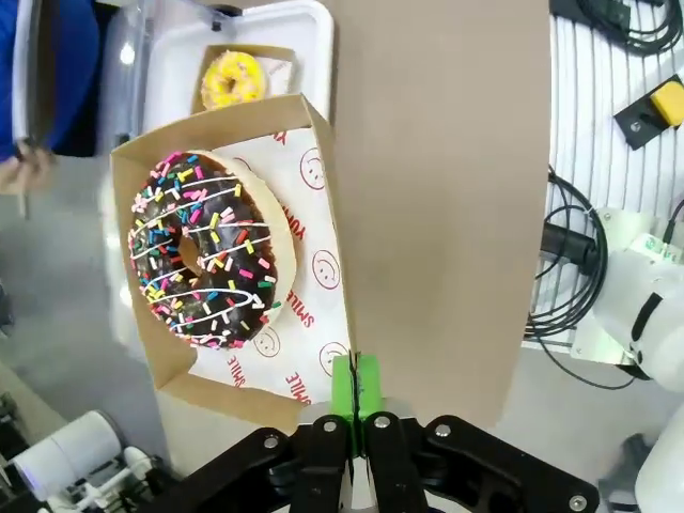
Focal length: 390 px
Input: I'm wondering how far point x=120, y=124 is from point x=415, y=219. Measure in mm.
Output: 336mm
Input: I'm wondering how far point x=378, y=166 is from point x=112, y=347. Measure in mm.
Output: 2388mm
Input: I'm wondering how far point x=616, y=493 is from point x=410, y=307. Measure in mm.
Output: 1545mm
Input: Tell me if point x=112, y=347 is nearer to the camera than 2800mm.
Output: yes
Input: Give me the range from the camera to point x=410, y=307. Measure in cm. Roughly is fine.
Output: 46cm
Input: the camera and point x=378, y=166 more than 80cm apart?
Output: no
